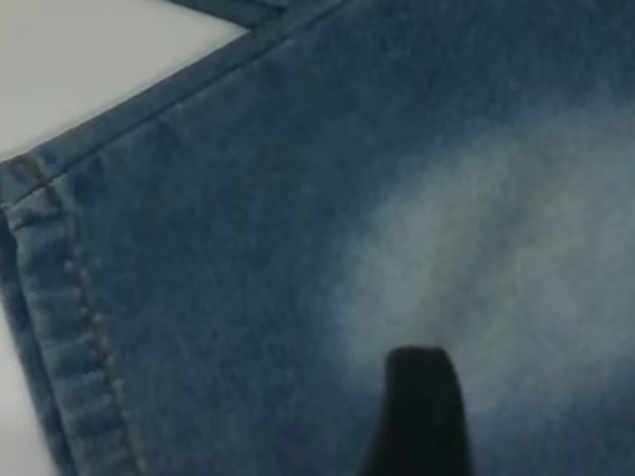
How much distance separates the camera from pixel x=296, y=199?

Pixel x=296, y=199 sits 28.6 centimetres from the camera.

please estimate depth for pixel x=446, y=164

The distance between the camera and pixel x=446, y=164 comes out to 29.5 centimetres.

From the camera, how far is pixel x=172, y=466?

As far as I can tell, pixel x=172, y=466 is 26.6 centimetres from the camera.

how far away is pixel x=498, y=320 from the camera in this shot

The distance from the camera to pixel x=498, y=320 is 29.1 centimetres.

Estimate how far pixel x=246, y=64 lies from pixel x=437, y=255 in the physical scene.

Measured in 3D, the distance from pixel x=437, y=255 to pixel x=246, y=64 is 7.1 centimetres.

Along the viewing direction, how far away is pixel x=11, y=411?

Along the camera's viewing axis, pixel x=11, y=411 is 26.1 centimetres out.

